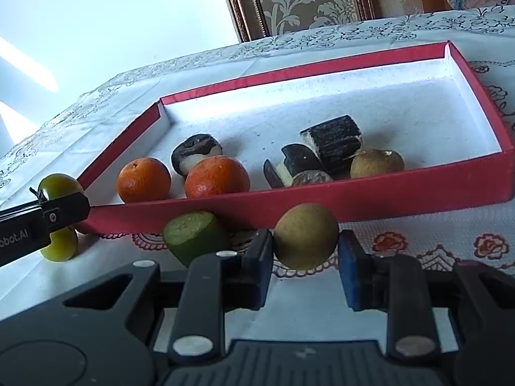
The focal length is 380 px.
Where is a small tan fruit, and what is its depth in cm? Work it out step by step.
Location: (377, 162)
Edges: (351, 165), (401, 157)
Size in the image = √((401 − 351)² + (165 − 157)²) = 51 px
Physical size ≈ 3.0 cm
Depth = focal length × physical size ÷ size in the image = 380 × 3.0 ÷ 51 = 22.4 cm
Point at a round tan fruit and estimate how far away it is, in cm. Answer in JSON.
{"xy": [306, 236], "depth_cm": 13.6}
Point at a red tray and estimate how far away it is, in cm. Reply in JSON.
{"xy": [494, 128], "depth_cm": 21.0}
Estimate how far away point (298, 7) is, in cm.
101.0
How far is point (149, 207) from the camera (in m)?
0.223
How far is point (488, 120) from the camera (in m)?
0.224
